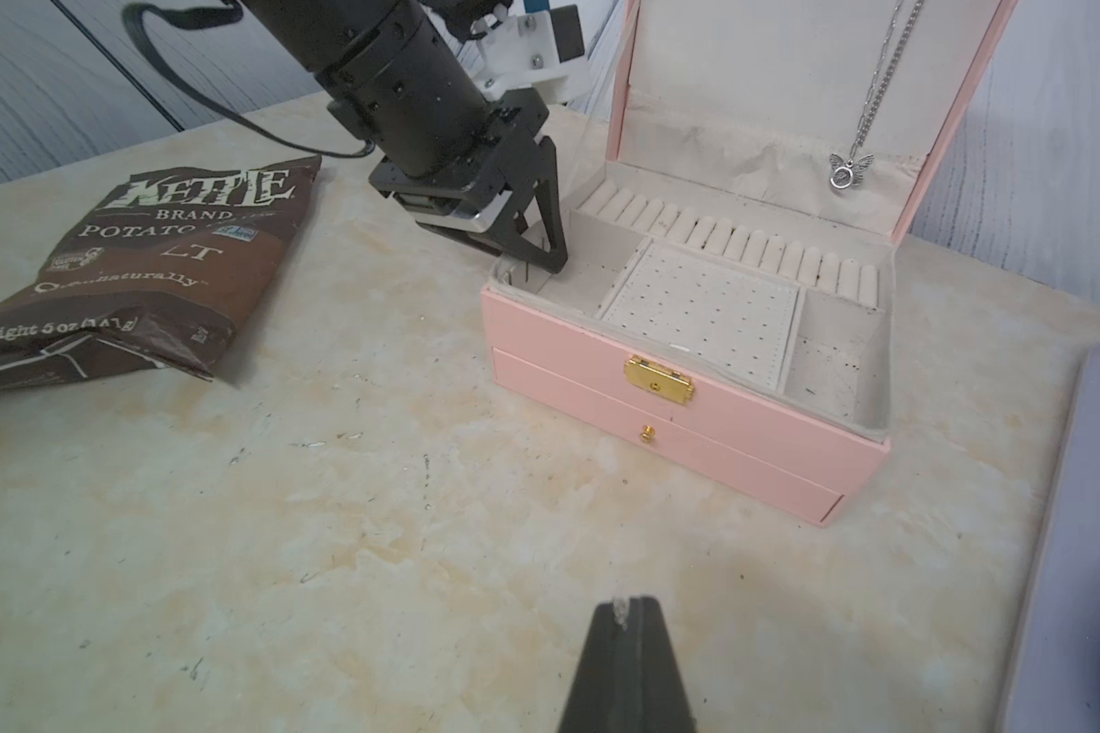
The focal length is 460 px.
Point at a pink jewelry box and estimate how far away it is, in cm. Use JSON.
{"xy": [703, 335], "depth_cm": 29.2}
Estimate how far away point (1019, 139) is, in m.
0.414
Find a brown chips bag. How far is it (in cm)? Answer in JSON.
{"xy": [149, 287], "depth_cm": 28.8}
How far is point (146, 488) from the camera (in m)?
0.250
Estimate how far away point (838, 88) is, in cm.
31.8
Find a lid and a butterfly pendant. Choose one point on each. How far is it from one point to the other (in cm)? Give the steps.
Lid: pixel (754, 38), depth: about 32.5 cm
Butterfly pendant: pixel (845, 170), depth: about 33.7 cm
Gap across the image: about 10.8 cm
Depth gap = 33.7 - 32.5 = 1.2 cm
Distance = sqrt(gap across the image^2 + depth gap^2) = sqrt(10.8^2 + 1.2^2) = 10.9 cm
